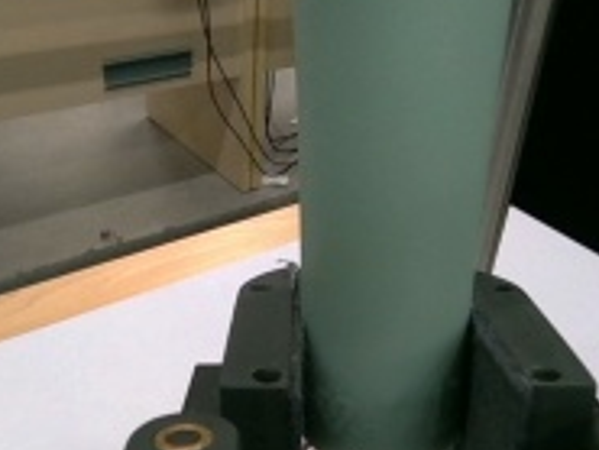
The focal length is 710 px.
As seen in the photo, which lies farther from the camera: the point at (x=312, y=357) or the point at (x=33, y=124)?
point at (x=33, y=124)
Let me know the depth of the point at (x=441, y=409). (in millimetres) Number only.
92
what depth is the point at (x=1, y=157) at
(in millimetres) Number only.
1979
Between the point at (x=163, y=189) and the point at (x=393, y=344), what's closest to the camera?
point at (x=393, y=344)
